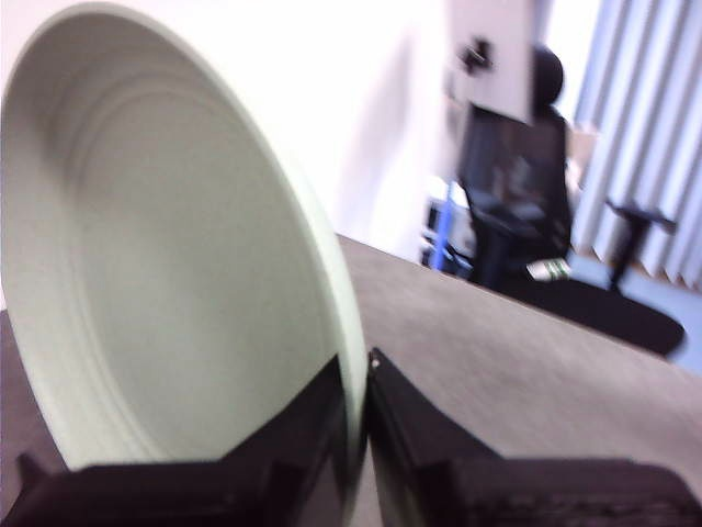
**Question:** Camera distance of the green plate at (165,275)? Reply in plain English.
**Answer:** The green plate at (165,275) has a depth from the camera of 0.176 m.

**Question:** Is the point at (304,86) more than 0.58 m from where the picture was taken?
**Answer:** Yes.

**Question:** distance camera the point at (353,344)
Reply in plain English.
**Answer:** The camera sees the point at (353,344) at a depth of 0.106 m.

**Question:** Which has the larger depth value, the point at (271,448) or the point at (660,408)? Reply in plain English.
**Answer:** For the point at (271,448) versus the point at (660,408), the deeper object is the point at (660,408).

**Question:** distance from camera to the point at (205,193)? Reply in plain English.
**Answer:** By my estimate, the point at (205,193) is 0.155 m from the camera.

